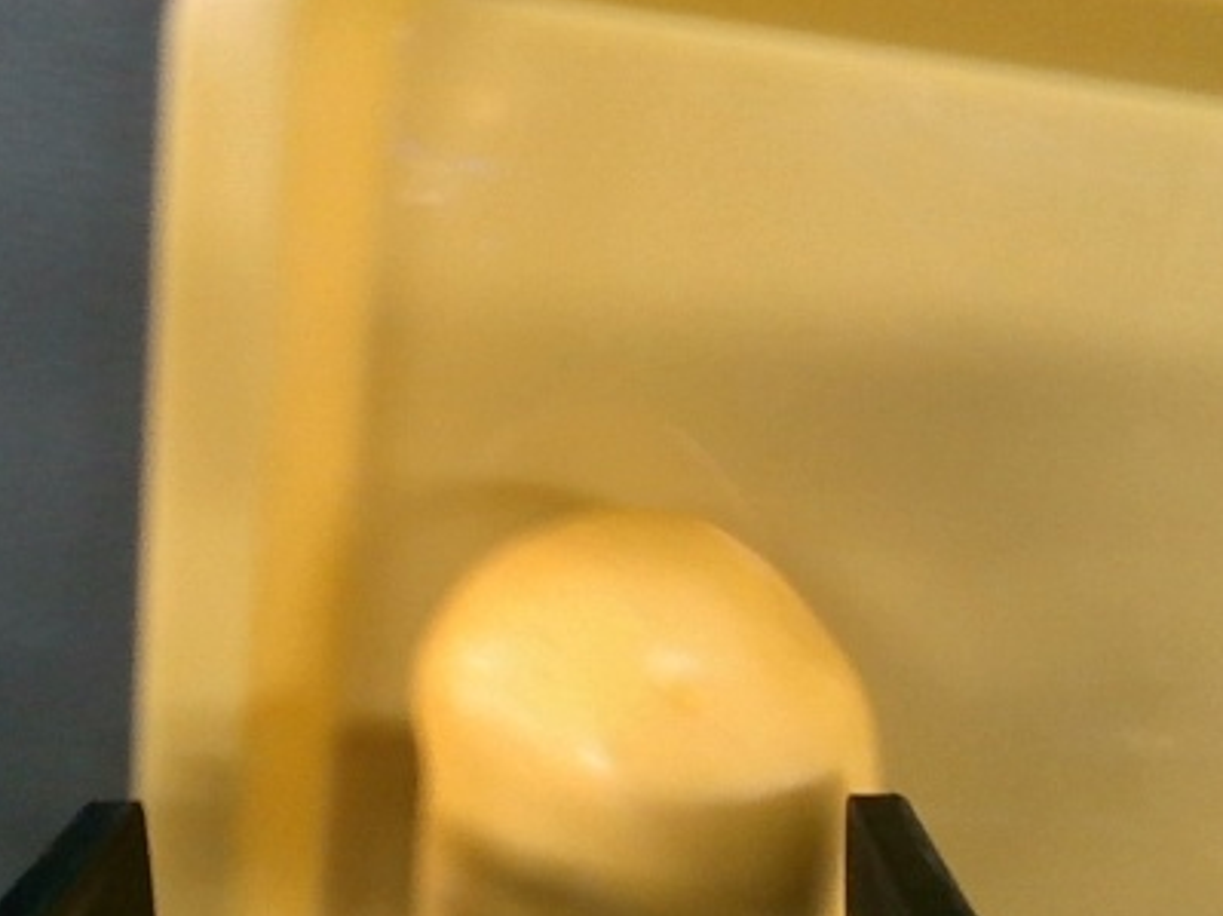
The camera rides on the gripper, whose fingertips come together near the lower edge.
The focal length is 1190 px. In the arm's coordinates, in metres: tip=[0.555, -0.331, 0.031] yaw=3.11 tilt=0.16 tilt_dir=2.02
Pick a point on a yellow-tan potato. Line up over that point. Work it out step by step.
Yellow-tan potato: at (629, 828)
Spot straight below the gripper: (502, 875)
Offset right in the picture ~ 0.017 m
Offset up in the picture ~ 0.016 m
Picture right, in the arm's axes = (cos(yaw), sin(yaw)) = (cos(3.11), sin(3.11)) = (-1.000, 0.032)
Picture up, in the arm's axes = (-sin(yaw), cos(yaw)) = (-0.032, -1.000)
Move = offset right * picture right + offset up * picture up = 0.017 * (-1.000, 0.032) + 0.016 * (-0.032, -1.000) = (-0.018, -0.015) m
Target = tip + move = (0.555, -0.331) + (-0.018, -0.015) = (0.537, -0.346) m
Length of the move = sqrt((-0.018)**2 + (-0.015)**2) = 0.023 m
Lined up to begin with (within 0.02 m)? 0.023 >= 0.02, so no
